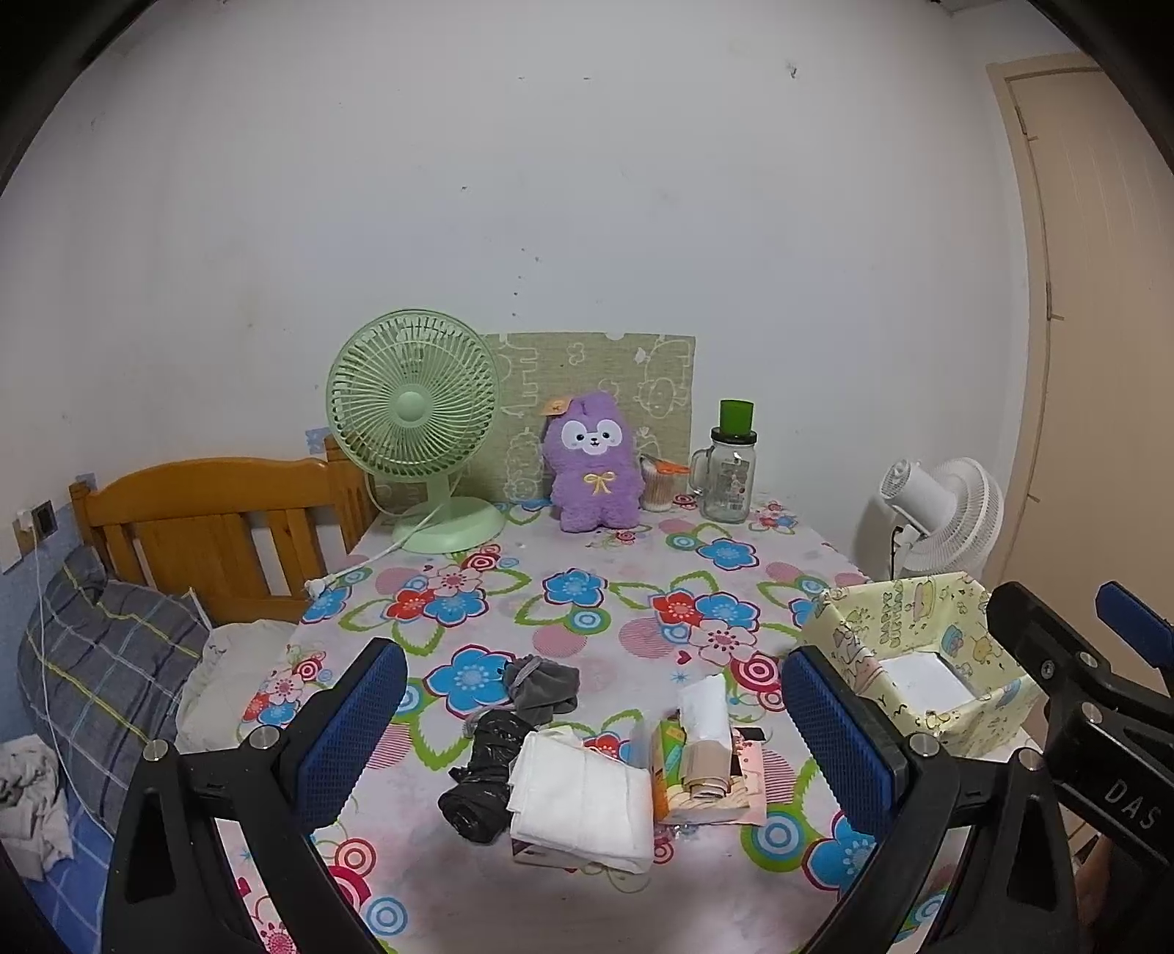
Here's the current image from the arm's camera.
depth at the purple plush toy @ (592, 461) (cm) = 65.3
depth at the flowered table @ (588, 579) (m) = 0.538
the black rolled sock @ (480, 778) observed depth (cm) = 24.9
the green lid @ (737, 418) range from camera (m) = 0.640
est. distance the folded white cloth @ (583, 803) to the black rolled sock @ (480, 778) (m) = 0.078
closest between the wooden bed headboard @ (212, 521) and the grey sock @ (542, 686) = grey sock
